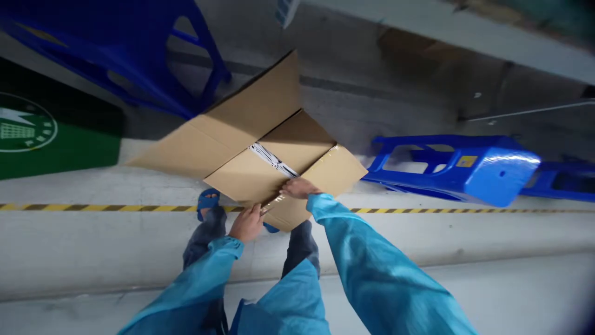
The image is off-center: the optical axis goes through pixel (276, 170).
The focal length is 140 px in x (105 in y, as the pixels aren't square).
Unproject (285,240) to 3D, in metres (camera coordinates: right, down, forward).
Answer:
(0.057, 0.600, 0.924)

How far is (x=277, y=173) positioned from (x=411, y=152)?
3.122ft

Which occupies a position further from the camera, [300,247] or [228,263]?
[300,247]

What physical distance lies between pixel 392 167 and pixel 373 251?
954 millimetres

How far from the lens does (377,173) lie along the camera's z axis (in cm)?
76.4

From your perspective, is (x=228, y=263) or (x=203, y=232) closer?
(x=228, y=263)

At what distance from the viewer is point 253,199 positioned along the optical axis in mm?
567

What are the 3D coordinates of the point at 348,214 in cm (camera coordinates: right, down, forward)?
(15.4, 12.5, 30.6)

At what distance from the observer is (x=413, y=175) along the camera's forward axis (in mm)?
655

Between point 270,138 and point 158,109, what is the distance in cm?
43.5

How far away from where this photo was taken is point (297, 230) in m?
0.681

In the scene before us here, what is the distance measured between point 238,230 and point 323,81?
3.191ft

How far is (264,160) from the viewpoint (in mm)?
580

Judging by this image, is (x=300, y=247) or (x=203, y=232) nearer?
(x=203, y=232)

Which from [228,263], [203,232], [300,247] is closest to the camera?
[228,263]

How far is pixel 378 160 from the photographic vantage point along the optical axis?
0.791 m

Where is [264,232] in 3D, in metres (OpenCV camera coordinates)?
(-0.074, 0.496, 0.861)

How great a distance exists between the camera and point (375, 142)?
33.21 inches

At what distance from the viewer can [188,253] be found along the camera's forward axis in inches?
17.00

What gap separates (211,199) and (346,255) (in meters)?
0.694

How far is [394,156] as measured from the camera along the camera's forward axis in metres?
0.964

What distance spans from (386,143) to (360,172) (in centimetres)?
38.0

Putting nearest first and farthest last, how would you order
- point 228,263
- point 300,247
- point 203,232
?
point 228,263 < point 203,232 < point 300,247
